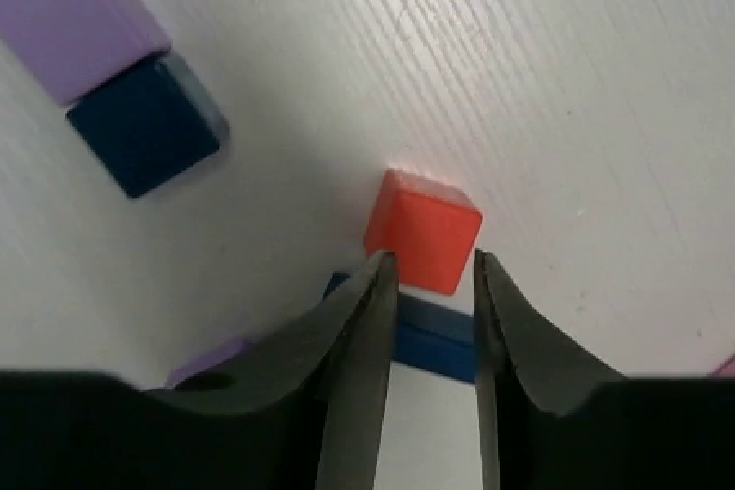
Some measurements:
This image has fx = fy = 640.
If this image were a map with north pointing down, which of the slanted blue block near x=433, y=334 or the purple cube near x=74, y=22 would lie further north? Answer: the slanted blue block
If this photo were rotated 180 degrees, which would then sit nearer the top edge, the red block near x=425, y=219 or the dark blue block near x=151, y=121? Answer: the red block
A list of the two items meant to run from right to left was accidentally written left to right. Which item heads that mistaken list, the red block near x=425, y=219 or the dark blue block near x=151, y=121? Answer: the dark blue block
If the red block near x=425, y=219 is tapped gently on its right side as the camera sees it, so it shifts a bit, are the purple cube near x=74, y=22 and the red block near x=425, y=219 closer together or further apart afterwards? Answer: closer together
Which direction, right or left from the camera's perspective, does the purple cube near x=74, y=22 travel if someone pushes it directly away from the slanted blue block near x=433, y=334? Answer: left
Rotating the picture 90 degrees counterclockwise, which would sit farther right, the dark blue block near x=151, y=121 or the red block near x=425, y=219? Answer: the red block
